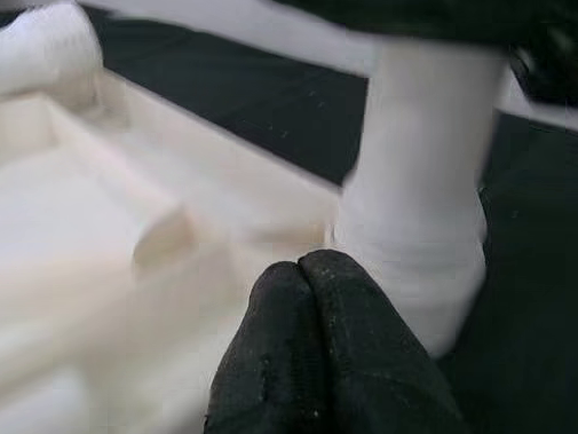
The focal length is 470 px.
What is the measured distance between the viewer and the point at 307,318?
0.069 meters

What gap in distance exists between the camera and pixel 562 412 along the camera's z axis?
0.145m

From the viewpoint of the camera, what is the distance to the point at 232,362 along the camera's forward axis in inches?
2.57

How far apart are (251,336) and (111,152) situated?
0.168 metres

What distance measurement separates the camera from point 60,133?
0.257 meters

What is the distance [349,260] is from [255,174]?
11.1cm

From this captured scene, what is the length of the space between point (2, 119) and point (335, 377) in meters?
0.256

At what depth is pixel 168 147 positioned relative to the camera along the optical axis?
0.259 meters

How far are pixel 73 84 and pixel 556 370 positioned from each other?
0.287 metres

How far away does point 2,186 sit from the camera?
0.742 feet

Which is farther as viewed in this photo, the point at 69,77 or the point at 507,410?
the point at 69,77

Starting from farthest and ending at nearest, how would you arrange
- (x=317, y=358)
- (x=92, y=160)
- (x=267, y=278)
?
1. (x=92, y=160)
2. (x=267, y=278)
3. (x=317, y=358)

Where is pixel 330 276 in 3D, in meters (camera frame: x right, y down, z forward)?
(0.007, 0.011, 0.080)

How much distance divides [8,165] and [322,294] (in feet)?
0.787

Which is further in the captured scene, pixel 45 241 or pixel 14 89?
pixel 14 89

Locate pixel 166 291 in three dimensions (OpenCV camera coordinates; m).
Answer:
(-0.036, 0.022, 0.133)

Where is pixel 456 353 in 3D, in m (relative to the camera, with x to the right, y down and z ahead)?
(0.058, 0.048, 0.161)

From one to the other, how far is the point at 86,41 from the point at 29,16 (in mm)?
31

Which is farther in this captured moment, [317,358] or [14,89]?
[14,89]

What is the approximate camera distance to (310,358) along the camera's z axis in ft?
0.205

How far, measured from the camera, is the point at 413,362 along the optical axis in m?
0.062

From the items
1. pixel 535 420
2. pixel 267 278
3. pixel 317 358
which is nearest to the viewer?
pixel 317 358

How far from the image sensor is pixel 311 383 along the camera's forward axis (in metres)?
0.059
